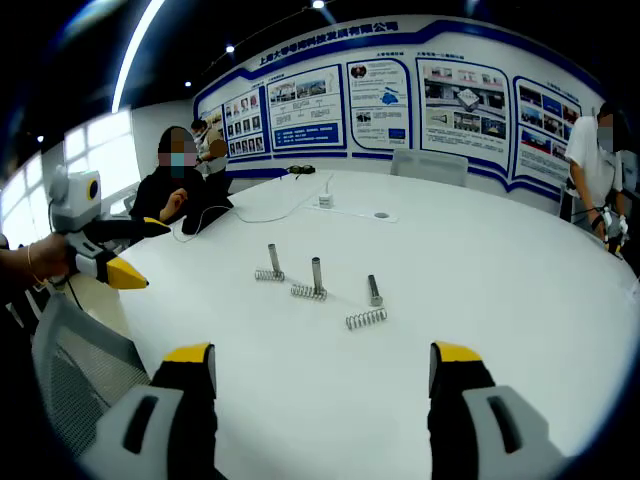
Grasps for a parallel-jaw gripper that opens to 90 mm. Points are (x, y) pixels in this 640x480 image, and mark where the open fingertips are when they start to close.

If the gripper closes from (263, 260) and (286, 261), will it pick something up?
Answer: Yes

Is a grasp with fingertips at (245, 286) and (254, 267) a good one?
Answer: No

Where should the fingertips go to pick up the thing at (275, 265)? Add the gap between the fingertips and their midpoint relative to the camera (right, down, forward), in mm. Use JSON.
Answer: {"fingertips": [[262, 262], [287, 258]], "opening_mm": 43, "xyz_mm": [-81, 23, 342]}

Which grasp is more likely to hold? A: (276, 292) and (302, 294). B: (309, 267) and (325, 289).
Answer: B

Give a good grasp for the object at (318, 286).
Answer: [[298, 276], [336, 279]]

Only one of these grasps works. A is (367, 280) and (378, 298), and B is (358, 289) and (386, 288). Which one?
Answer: B

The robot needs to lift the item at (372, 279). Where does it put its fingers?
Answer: [[362, 291], [383, 289]]

